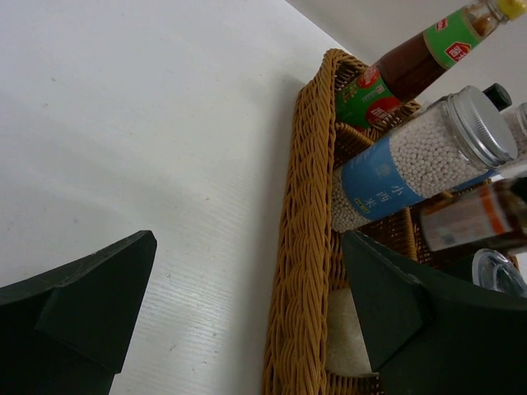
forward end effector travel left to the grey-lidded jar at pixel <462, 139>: 8 cm.
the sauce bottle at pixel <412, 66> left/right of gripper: Right.
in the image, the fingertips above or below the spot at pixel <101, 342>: Above.
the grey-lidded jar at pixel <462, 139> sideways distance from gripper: Right by 13 cm.
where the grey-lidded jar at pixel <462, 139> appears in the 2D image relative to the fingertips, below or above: Above.
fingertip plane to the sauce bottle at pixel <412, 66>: 19 cm.
